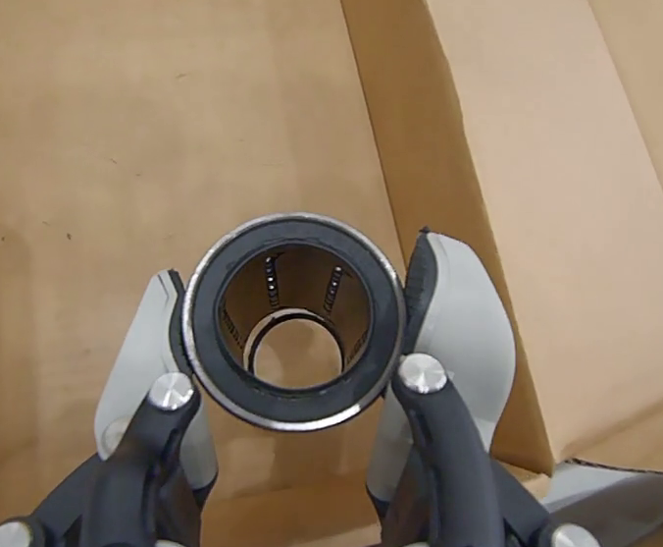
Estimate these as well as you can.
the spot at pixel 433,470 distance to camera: 7.4 centimetres
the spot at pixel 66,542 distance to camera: 7.2 centimetres
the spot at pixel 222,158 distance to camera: 22.7 centimetres
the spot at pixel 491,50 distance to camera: 20.7 centimetres
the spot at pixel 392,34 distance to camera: 21.7 centimetres
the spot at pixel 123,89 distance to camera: 22.5 centimetres
